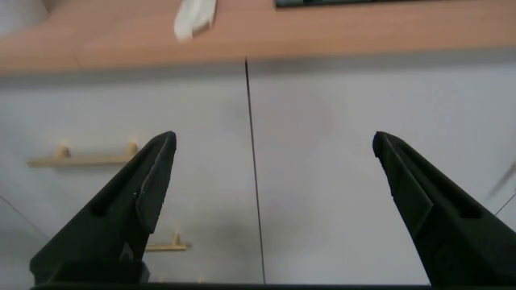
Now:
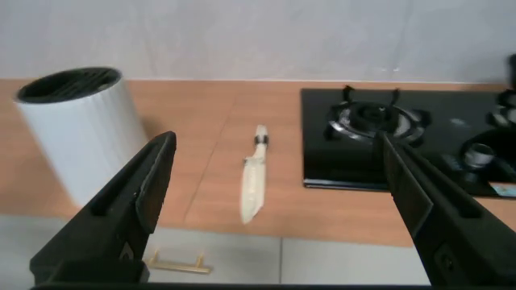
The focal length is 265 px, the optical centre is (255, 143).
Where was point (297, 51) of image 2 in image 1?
out of view
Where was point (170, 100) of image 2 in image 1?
out of view
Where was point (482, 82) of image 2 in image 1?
out of view
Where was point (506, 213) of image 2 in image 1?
out of view
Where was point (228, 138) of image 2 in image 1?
out of view
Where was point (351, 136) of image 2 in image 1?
out of view
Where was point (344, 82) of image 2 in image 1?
out of view
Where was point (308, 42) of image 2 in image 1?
out of view
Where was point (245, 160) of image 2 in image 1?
out of view
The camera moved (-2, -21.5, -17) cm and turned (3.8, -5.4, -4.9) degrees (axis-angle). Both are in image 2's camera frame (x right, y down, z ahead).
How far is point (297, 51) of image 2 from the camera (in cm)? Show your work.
Match in image 1: out of view, so can't triangulate
Depth by eye ≈ 86.2 cm
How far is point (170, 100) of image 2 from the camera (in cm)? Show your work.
Match in image 1: out of view, so can't triangulate
Depth by eye ≈ 76.8 cm
